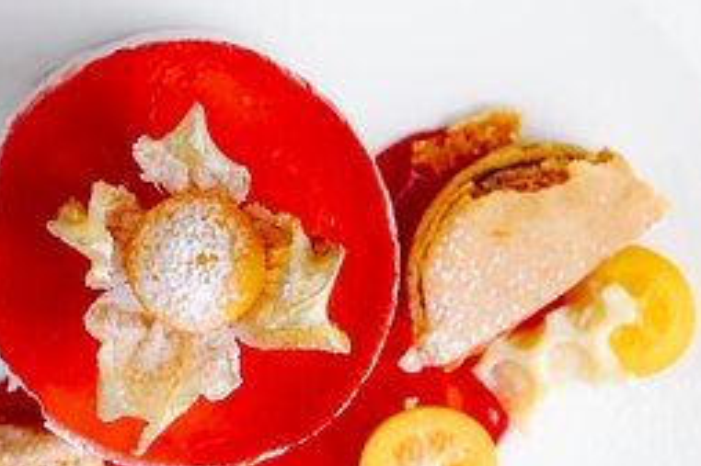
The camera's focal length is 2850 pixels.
| point (120, 304) → the physalis flower garnish at (191, 279) length | 1.6 centimetres |
| the physalis flower garnish at (191, 279) distance from viewpoint | 42.8 centimetres |
| the round dessert at (183, 257) distance from lens | 42.8 centimetres |
| point (120, 304) camera distance | 43.9 centimetres |
